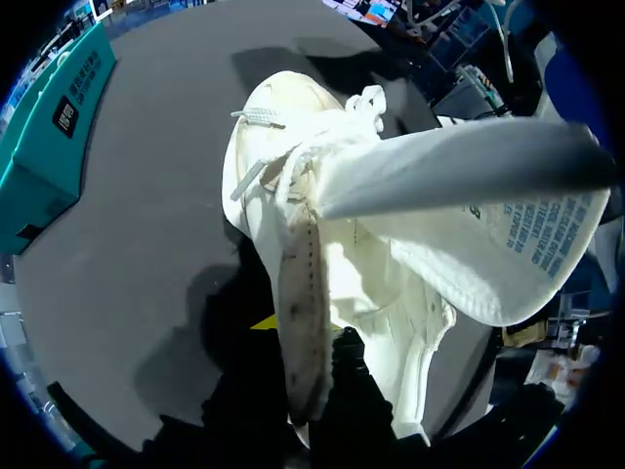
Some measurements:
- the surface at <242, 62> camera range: 0.228 m.
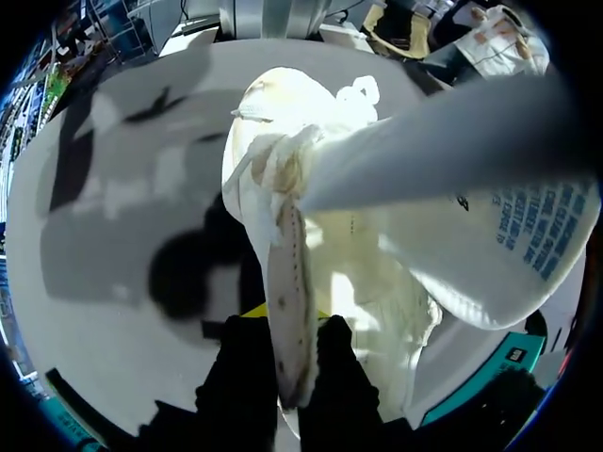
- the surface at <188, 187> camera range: 0.155 m.
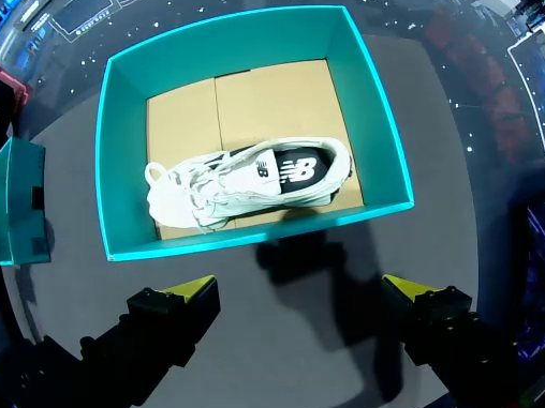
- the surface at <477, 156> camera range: 0.861 m.
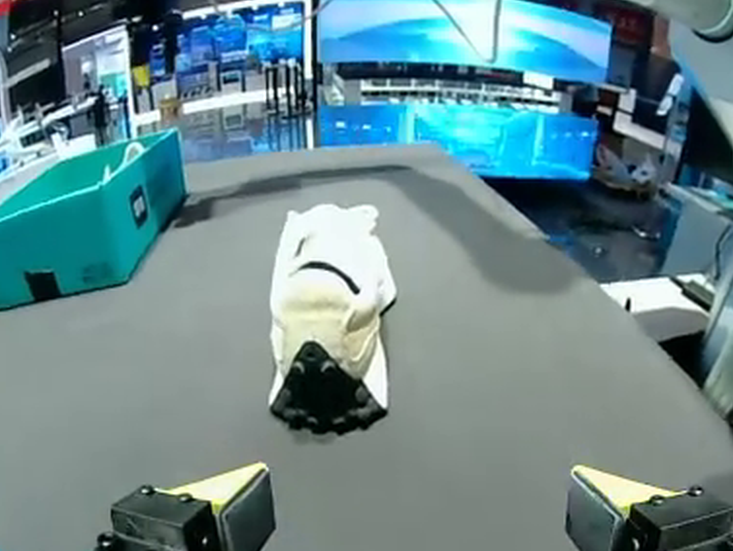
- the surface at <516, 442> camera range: 0.270 m.
